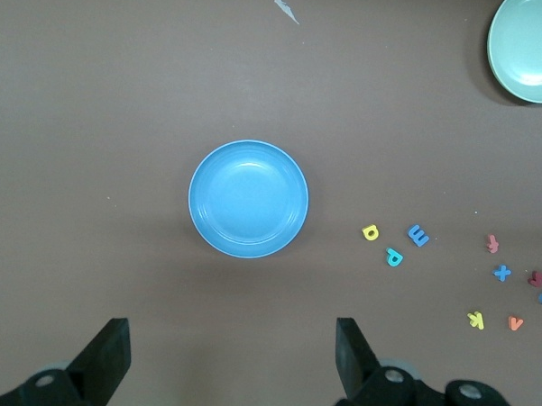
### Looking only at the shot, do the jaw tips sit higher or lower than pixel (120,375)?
higher

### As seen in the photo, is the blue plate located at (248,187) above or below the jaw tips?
above

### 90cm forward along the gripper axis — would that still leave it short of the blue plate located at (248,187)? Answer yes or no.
no

